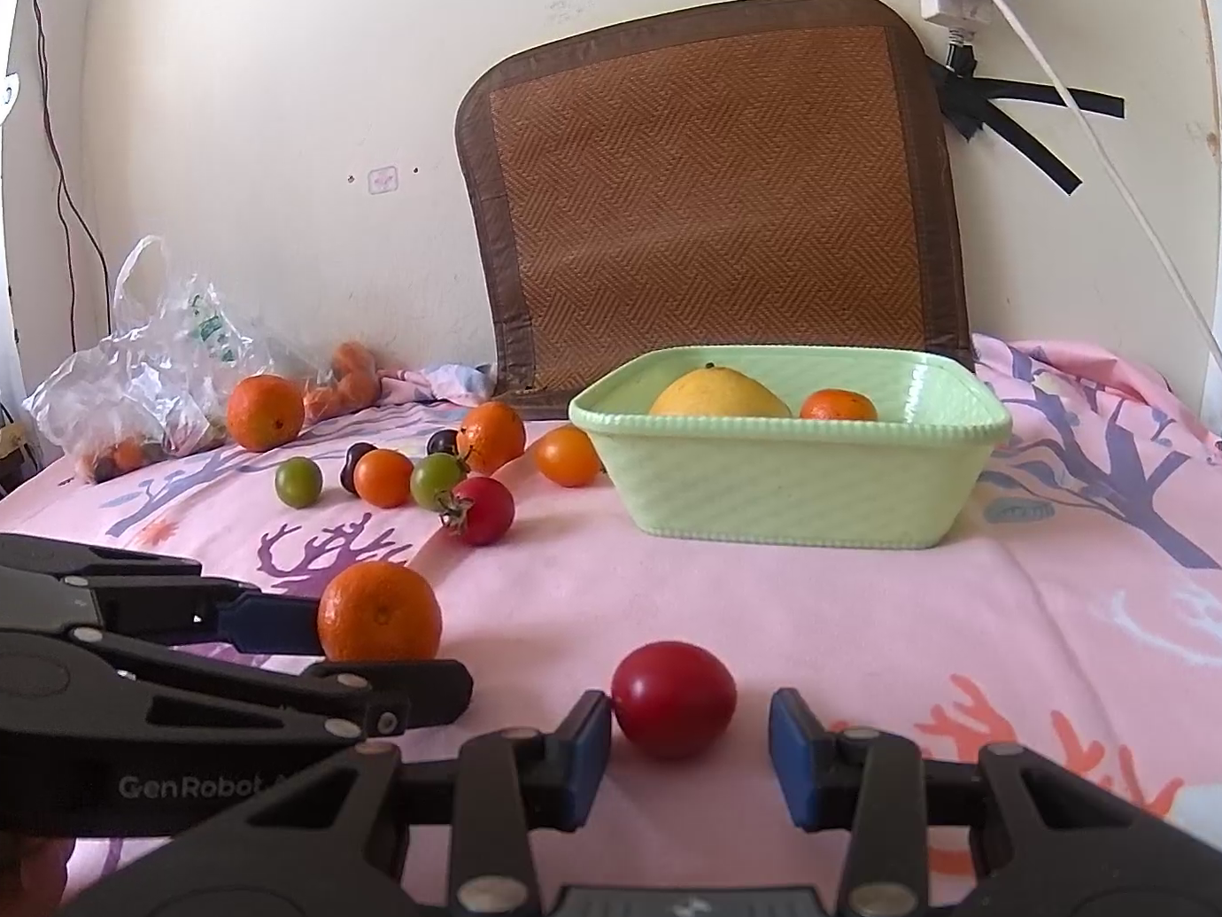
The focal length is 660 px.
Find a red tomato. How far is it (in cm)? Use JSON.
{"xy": [675, 698], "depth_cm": 13.9}
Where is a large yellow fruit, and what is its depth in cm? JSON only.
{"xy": [714, 390], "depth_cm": 24.7}
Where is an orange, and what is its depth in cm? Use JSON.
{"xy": [380, 610], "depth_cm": 17.5}
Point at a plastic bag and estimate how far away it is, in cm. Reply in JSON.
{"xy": [128, 402], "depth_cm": 45.5}
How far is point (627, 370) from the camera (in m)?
0.326
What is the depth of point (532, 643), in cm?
20.6
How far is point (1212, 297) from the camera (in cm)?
41.2
